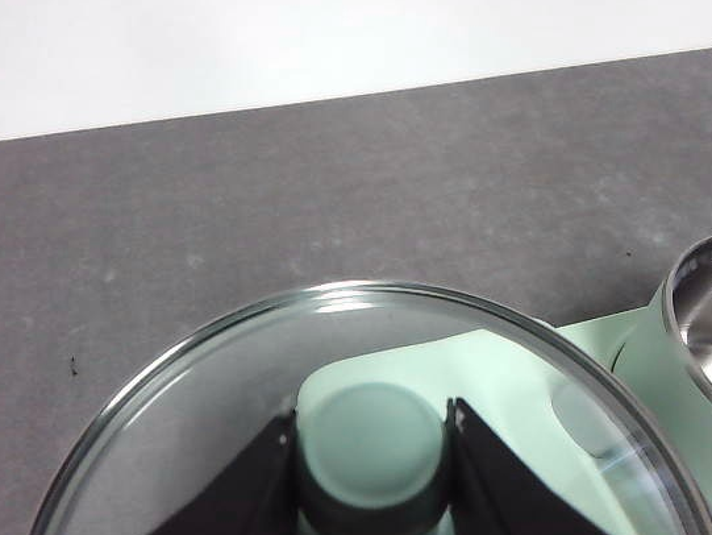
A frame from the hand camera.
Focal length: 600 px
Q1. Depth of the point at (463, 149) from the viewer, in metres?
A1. 0.610

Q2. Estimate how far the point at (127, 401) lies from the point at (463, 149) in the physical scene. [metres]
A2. 0.502

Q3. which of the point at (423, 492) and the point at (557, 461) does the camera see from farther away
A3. point at (557, 461)

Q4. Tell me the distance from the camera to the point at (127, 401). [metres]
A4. 0.166

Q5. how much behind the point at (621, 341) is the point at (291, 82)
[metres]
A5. 0.242

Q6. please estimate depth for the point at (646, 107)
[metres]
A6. 0.673

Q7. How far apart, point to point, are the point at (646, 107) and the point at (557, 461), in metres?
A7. 0.628

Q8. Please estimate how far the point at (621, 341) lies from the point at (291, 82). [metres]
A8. 0.418

